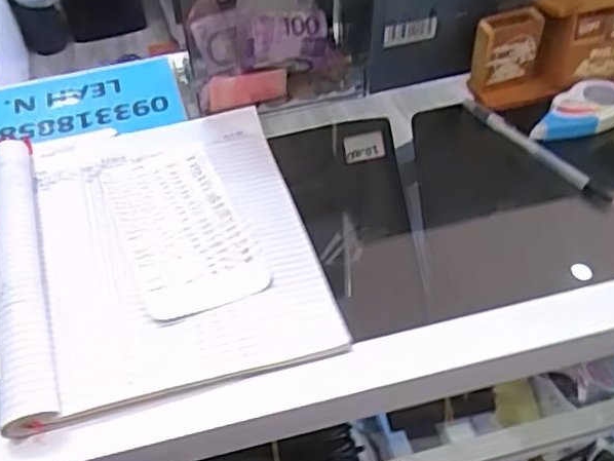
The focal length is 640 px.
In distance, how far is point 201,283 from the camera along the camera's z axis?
43.5cm

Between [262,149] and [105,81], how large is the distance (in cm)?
17.7

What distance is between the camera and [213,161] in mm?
516

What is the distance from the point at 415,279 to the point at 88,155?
38.1 cm

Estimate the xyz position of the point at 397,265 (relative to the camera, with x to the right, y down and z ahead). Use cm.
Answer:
(9.9, 4.0, 71.6)

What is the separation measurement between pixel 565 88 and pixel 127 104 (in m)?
0.375

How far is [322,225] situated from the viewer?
630 millimetres

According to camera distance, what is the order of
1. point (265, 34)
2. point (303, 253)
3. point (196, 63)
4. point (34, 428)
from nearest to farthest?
point (34, 428) < point (303, 253) < point (265, 34) < point (196, 63)

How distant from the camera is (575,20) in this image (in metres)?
0.534

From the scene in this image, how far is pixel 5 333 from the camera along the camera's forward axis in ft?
1.274

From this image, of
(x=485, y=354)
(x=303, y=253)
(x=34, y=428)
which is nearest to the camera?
(x=34, y=428)

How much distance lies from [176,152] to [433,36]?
0.776 feet

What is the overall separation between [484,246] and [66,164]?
457 mm

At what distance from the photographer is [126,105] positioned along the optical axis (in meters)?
0.570

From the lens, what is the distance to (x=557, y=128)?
1.755 ft

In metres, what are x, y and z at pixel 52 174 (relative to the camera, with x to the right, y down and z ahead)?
(-0.199, -0.043, 0.499)

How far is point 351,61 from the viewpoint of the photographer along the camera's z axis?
0.589 meters

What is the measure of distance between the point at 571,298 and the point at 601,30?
0.244 meters

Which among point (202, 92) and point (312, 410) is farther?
point (202, 92)

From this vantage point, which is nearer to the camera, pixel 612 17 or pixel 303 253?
pixel 303 253

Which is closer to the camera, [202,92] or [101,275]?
[101,275]

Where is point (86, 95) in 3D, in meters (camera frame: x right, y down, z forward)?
(-0.203, -0.122, 0.594)

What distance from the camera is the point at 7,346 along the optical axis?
38.2 cm
